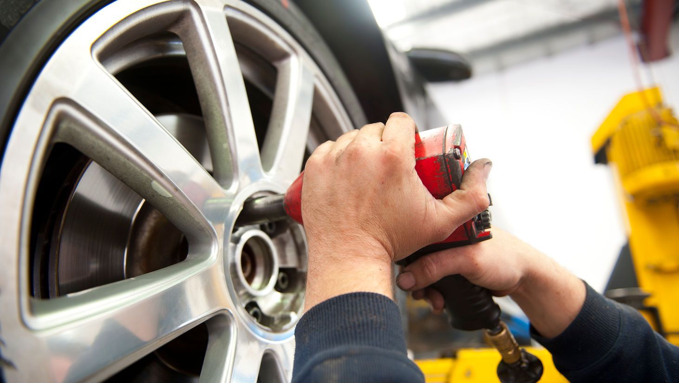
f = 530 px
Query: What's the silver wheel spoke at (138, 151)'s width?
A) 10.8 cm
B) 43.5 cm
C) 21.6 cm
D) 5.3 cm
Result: D)
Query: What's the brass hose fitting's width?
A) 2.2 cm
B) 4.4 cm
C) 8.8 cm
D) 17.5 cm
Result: A)
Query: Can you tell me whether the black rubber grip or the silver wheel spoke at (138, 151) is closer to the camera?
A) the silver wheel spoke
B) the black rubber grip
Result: A)
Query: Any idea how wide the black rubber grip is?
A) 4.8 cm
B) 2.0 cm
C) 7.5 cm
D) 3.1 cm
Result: A)
